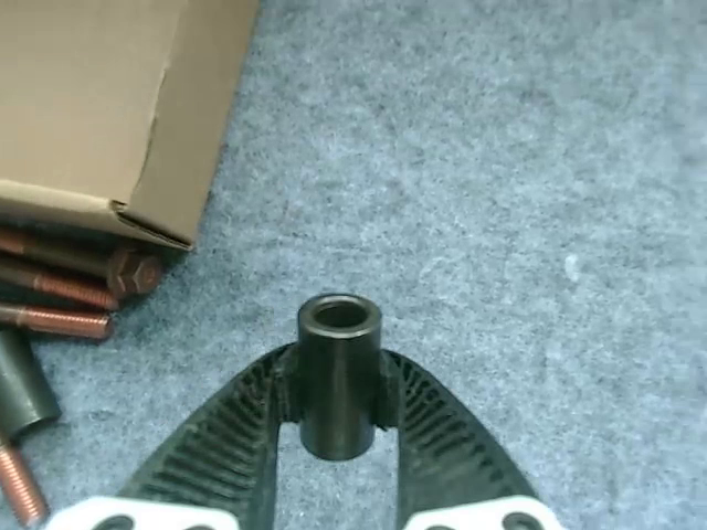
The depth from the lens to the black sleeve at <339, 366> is 0.107 meters.
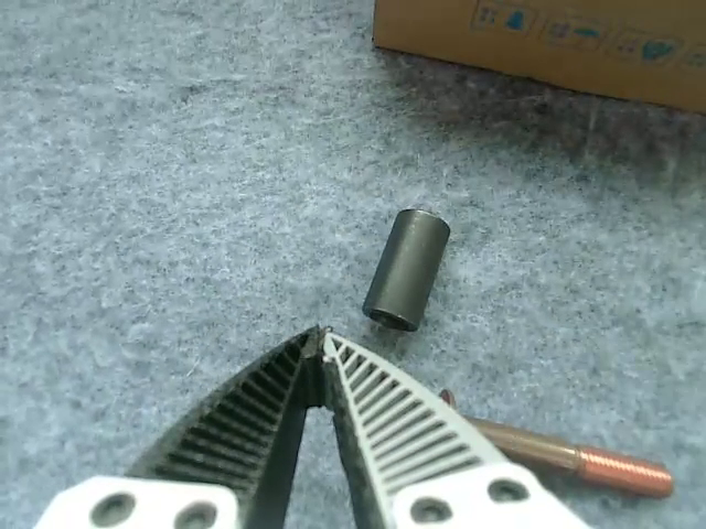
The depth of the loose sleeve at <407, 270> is 0.146 meters.
